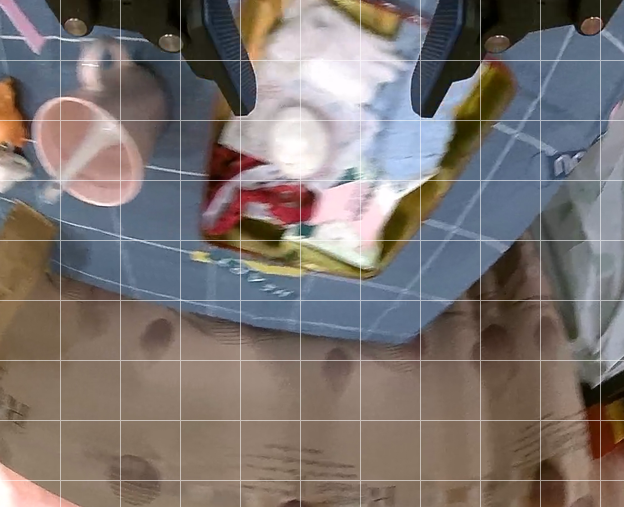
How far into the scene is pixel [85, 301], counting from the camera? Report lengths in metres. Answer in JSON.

{"estimate_m": 0.478}

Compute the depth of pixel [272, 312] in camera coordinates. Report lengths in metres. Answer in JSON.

{"estimate_m": 0.497}

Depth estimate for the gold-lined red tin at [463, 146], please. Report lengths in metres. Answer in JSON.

{"estimate_m": 0.219}

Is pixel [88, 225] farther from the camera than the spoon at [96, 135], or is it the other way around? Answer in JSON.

{"estimate": "pixel [88, 225]"}

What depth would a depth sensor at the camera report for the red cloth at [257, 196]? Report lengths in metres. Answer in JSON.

{"estimate_m": 0.274}

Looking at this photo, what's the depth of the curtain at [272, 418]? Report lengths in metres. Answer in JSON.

{"estimate_m": 0.451}

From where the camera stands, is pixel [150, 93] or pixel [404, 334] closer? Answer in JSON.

{"estimate": "pixel [150, 93]"}

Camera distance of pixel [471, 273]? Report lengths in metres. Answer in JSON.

{"estimate_m": 0.389}

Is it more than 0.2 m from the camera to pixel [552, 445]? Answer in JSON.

{"estimate": true}

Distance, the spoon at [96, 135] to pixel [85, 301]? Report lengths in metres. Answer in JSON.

{"estimate_m": 0.378}

